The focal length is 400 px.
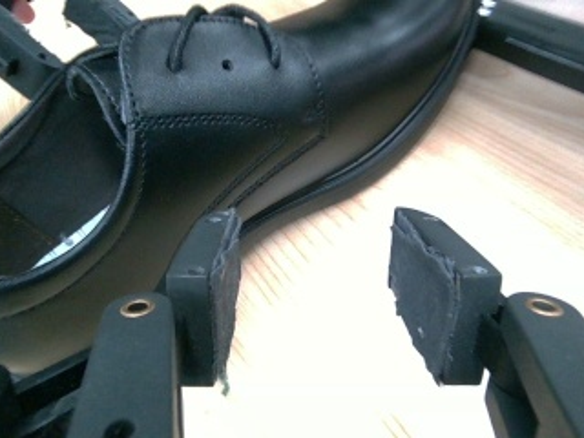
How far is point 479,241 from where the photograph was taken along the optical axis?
17.1cm

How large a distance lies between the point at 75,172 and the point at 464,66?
0.673ft

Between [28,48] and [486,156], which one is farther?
[486,156]

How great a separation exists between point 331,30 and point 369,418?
0.15m

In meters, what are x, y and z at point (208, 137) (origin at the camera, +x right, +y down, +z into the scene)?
(-0.026, -0.026, 0.125)

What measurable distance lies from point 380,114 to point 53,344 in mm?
150

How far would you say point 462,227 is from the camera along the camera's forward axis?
0.18 meters

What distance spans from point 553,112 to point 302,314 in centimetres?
15.6

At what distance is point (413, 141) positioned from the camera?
0.20m

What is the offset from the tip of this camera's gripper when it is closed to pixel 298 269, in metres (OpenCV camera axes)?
(-0.004, 0.017, 0.072)

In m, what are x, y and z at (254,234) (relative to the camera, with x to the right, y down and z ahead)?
(-0.017, 0.007, 0.179)

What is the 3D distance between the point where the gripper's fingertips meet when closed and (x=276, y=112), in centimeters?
5.3

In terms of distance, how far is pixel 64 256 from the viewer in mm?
112

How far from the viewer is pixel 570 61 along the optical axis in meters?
0.19

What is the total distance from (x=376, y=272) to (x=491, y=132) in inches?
3.67

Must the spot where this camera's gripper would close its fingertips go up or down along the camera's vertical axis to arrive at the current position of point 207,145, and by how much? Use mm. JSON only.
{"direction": "up", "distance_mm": 30}

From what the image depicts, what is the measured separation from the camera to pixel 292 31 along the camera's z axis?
0.15 m

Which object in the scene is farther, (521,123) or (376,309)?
(521,123)

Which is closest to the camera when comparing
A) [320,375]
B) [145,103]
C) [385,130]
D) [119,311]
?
[119,311]

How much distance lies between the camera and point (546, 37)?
0.20 m

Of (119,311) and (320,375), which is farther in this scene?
(320,375)

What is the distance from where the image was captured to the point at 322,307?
0.17 meters

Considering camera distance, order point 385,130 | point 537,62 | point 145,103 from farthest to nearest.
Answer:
point 537,62 > point 385,130 > point 145,103

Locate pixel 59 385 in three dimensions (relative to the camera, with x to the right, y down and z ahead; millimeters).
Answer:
(-39, 28, 65)

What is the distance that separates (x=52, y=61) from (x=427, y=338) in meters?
0.17

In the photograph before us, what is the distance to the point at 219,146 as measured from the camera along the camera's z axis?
0.13 metres

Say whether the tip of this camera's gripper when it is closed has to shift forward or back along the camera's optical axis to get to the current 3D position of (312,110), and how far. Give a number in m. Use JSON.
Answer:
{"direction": "forward", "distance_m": 0.037}
